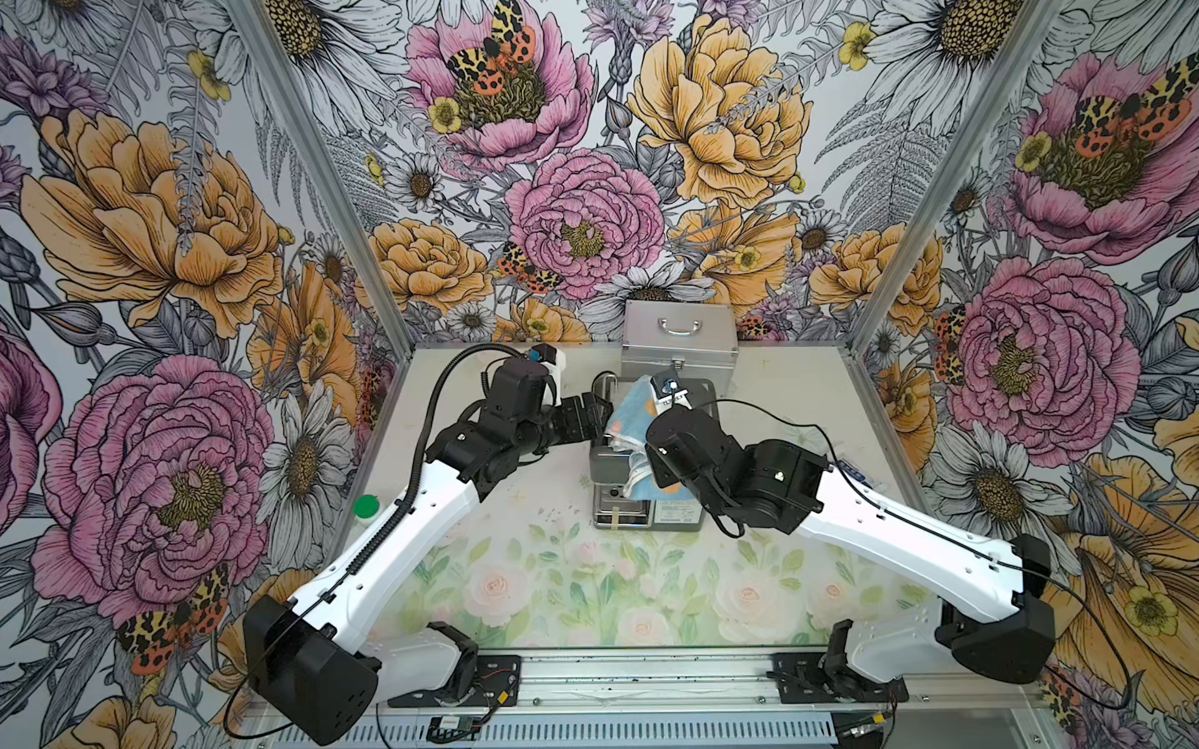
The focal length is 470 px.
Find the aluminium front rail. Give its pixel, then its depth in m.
(593, 686), 0.765 m
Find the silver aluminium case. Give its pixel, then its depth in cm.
(686, 340), 104.3 cm
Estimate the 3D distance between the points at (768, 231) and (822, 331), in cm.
37.3
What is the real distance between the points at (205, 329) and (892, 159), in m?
1.188
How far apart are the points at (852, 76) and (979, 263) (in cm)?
40.6
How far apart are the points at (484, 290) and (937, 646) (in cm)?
104.5
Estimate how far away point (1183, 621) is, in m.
0.565
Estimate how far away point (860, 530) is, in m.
0.432
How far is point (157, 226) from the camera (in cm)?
58.6
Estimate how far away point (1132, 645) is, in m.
0.619
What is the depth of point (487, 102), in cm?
83.6
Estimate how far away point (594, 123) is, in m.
0.854
